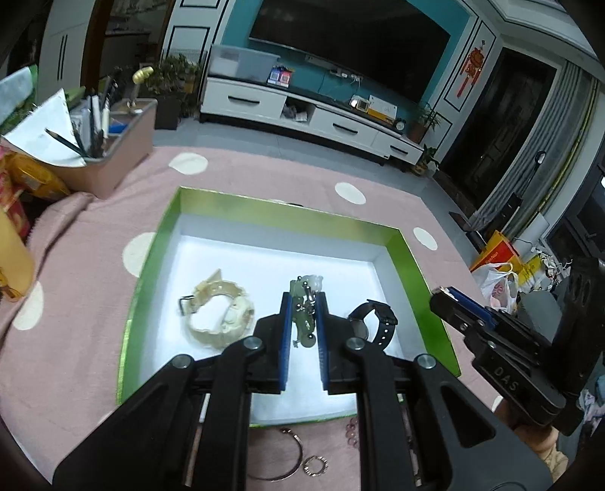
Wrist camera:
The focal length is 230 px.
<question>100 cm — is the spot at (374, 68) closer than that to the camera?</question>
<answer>No</answer>
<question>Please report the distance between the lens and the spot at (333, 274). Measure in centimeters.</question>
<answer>Approximately 29.7 cm</answer>
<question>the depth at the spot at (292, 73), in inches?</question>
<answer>Approximately 57.0 in</answer>
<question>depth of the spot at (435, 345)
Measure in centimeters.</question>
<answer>Approximately 19.9 cm</answer>
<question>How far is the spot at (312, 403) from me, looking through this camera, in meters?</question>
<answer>Approximately 0.176 m</answer>
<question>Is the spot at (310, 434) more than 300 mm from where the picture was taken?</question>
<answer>No</answer>
